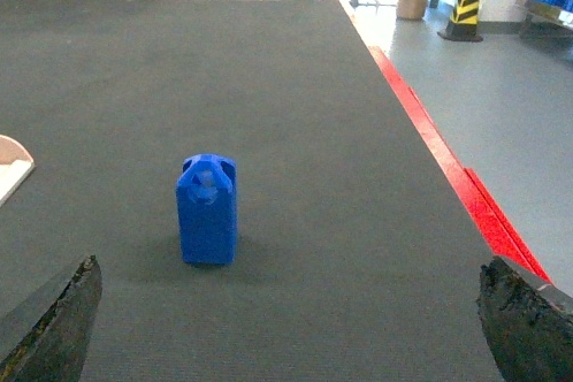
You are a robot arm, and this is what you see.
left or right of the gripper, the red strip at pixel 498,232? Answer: Right.
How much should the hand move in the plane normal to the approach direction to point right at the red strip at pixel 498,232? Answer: Right: 23.6 centimeters; down: 20.7 centimeters.
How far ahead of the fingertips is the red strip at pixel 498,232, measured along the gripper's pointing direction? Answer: ~27.5 centimeters.
